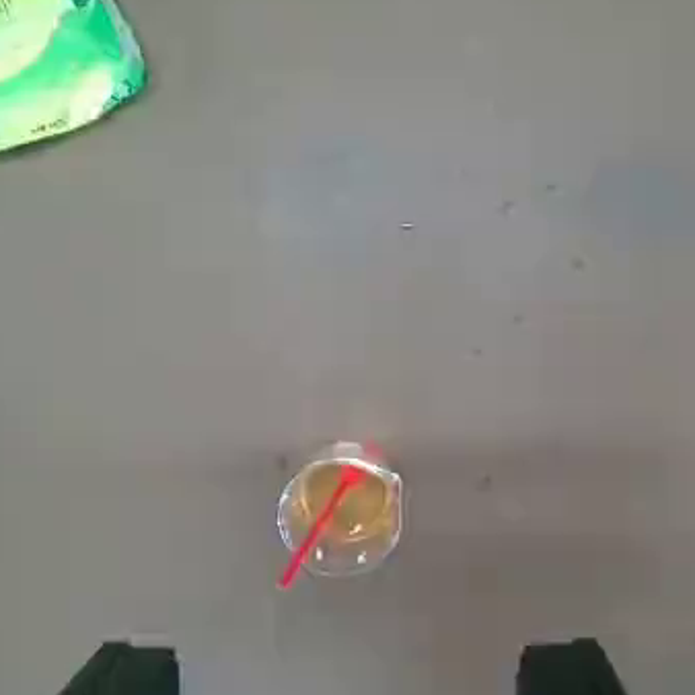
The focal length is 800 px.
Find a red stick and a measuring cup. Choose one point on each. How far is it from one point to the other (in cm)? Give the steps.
Red stick: pixel (350, 476), depth: about 57.5 cm
Measuring cup: pixel (364, 527), depth: about 57.3 cm
Difference in the image plane: about 3.8 cm
Depth difference = 57.5 - 57.3 = 0.2 cm
Total distance = sqrt(difference in the image plane^2 + depth difference^2) = sqrt(3.8^2 + 0.2^2) = 3.8 cm
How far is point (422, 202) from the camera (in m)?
0.569
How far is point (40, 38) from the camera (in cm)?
50.5
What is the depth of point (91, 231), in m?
0.571
